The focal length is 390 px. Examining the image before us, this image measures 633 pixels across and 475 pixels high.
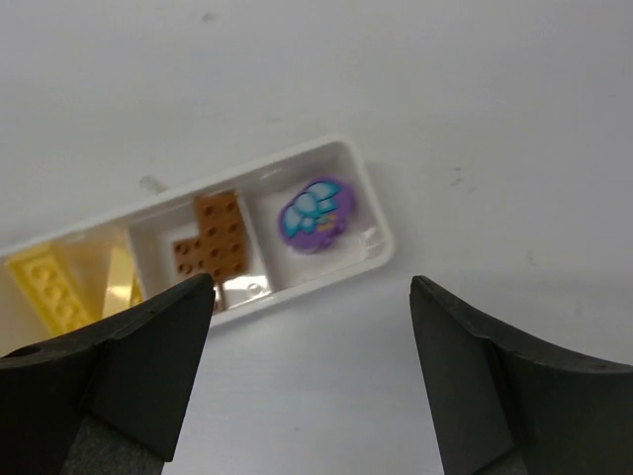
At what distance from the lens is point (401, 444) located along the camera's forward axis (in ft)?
0.96

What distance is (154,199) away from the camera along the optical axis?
0.27 m

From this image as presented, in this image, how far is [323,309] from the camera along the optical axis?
1.022 feet

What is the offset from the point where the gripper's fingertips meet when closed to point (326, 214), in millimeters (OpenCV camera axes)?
(7, -34, 139)

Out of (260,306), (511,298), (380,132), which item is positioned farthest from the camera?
(380,132)

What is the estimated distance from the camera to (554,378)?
55mm

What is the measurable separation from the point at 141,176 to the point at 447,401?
312 mm

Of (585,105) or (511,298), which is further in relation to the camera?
(585,105)

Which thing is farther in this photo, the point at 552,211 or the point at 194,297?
the point at 552,211

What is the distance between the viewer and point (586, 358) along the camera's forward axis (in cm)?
7.6

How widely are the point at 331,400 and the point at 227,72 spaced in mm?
293

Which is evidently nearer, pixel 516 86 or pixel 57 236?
pixel 57 236

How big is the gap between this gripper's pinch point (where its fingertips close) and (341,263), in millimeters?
167

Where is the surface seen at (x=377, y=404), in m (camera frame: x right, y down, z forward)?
(0.040, 0.131, 0.299)

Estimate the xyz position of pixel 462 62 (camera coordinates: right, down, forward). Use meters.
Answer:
(0.124, -0.155, 0.348)

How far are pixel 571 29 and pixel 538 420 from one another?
1.357 ft

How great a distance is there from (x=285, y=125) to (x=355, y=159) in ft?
0.33

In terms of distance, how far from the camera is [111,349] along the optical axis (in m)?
0.08

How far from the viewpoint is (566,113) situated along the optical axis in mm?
339

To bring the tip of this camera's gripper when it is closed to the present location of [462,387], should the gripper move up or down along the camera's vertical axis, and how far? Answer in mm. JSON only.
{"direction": "down", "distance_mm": 18}

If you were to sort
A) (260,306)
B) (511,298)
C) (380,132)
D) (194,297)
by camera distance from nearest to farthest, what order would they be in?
(194,297) → (260,306) → (511,298) → (380,132)

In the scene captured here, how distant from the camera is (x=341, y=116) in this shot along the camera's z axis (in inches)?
13.38

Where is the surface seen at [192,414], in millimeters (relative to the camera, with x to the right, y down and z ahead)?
(-103, 139, 299)

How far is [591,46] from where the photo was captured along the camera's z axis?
0.35 m

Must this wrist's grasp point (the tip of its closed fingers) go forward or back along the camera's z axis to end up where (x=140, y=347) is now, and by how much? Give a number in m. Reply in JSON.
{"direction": "back", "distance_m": 0.056}

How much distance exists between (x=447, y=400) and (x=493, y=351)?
3.3 centimetres

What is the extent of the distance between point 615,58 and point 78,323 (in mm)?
502
